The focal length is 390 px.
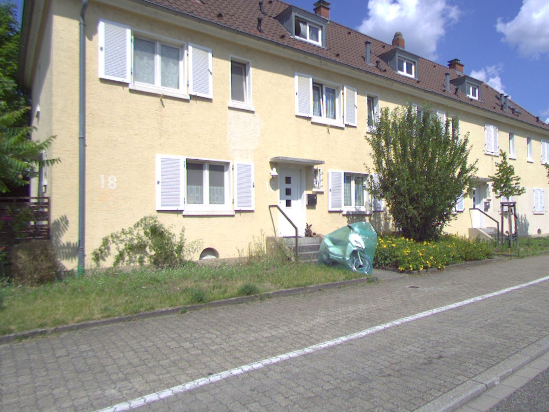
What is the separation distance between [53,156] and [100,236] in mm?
1914

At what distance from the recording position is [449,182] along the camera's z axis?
11042 millimetres

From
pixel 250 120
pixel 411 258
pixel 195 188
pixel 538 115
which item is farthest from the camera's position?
pixel 538 115

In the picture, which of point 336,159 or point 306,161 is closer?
point 306,161

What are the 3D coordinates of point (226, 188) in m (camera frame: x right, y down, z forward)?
(-1.33, -0.48, 11.19)

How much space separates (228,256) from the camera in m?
10.9

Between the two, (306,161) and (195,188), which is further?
(306,161)

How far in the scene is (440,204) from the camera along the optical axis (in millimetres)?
10547

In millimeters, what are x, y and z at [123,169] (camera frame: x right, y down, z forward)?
(-3520, -828, 9526)

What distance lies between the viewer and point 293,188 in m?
12.5

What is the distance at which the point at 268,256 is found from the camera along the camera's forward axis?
34.7ft

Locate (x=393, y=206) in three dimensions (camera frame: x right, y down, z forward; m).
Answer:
(3.69, 0.00, 11.91)

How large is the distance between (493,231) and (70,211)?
56.6 ft

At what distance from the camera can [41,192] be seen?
32.9ft

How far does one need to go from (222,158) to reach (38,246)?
15.8 feet

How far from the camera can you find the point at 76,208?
29.4 feet

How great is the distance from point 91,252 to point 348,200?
8322mm

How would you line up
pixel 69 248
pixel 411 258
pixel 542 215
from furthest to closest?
pixel 542 215
pixel 411 258
pixel 69 248

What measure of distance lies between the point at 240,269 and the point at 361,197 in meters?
6.58

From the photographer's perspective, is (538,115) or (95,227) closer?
(95,227)

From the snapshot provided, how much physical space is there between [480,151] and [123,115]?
16.2 m

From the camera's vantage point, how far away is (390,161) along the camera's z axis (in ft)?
38.2

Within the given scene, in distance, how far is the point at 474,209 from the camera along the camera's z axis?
59.1ft
